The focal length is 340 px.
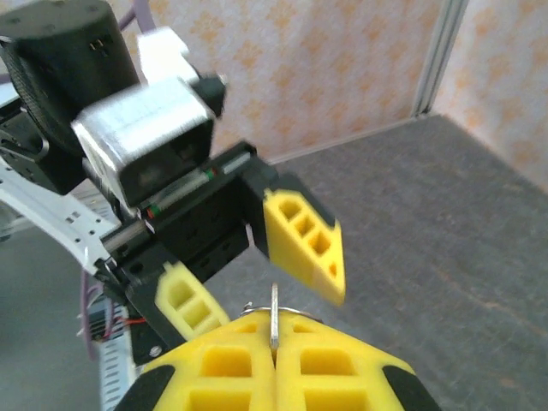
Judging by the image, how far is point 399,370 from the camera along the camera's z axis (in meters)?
0.063

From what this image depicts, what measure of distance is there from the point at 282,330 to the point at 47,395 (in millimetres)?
551

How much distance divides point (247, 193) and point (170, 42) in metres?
0.082

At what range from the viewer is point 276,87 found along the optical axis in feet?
2.380

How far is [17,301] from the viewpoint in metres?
0.556

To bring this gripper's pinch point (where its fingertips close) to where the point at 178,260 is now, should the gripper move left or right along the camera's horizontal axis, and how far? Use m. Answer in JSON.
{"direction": "left", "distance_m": 0.045}

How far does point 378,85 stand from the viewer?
2.703ft

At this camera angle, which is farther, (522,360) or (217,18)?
(217,18)

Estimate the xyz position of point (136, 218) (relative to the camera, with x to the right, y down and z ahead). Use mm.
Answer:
(-72, 8, 171)

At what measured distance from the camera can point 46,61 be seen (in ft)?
0.527

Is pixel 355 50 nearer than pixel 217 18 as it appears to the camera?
No

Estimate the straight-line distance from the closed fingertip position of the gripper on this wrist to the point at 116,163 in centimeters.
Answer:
7.2

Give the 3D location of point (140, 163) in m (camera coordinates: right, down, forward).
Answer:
(-0.047, -0.014, 0.115)

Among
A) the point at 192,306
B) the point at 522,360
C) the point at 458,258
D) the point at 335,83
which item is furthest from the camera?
the point at 335,83

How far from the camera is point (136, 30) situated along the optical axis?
0.553 meters

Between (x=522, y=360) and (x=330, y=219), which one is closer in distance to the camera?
(x=330, y=219)

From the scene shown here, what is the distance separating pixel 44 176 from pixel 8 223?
581 millimetres

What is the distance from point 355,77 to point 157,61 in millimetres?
732

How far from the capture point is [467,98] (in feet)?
2.584

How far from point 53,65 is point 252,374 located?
175mm

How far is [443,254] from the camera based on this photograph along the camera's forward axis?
0.580 metres

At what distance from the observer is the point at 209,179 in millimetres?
179

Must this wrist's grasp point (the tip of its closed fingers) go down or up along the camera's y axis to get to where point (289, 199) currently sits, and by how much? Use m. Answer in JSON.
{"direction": "up", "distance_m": 0.037}

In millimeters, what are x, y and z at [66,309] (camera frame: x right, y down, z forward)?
(-347, 176, 545)

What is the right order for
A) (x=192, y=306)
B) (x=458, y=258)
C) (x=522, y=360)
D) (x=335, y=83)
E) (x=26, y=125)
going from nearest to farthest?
(x=192, y=306) → (x=26, y=125) → (x=522, y=360) → (x=458, y=258) → (x=335, y=83)

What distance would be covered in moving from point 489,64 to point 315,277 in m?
0.770

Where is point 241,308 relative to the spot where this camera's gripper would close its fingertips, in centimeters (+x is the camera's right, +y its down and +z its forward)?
(-5.7, 13.4, 43.9)
